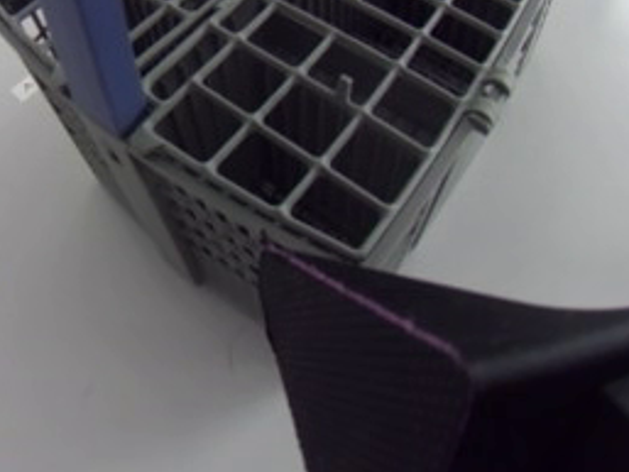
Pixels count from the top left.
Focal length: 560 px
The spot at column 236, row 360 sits 22.3 cm from the camera.
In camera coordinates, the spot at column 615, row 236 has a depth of 24.7 cm.
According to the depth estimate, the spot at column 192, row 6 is 14.9 cm from the camera.
